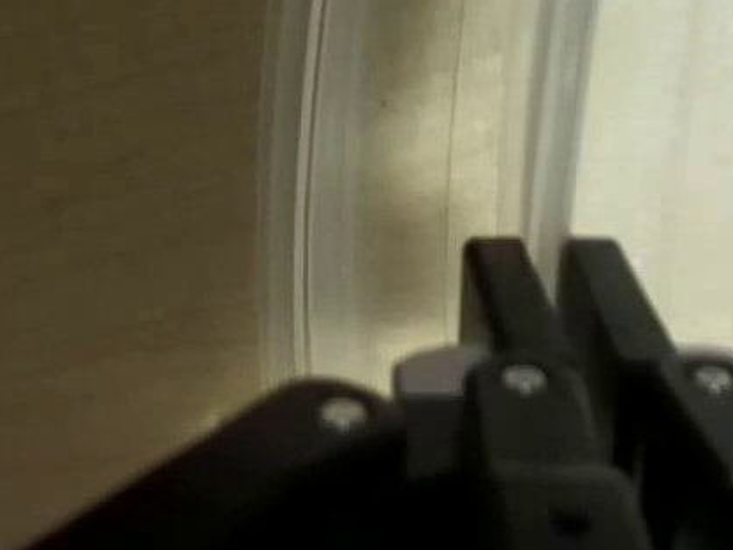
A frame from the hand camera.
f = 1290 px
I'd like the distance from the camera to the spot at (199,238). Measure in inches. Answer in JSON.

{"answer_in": 11.9}

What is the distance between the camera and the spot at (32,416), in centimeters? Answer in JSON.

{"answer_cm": 32.2}

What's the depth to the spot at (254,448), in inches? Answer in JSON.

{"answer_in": 4.5}

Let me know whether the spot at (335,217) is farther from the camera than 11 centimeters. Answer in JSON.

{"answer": true}

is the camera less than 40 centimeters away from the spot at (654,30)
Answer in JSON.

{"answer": true}

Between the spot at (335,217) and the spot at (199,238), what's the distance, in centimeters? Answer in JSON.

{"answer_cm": 7.0}

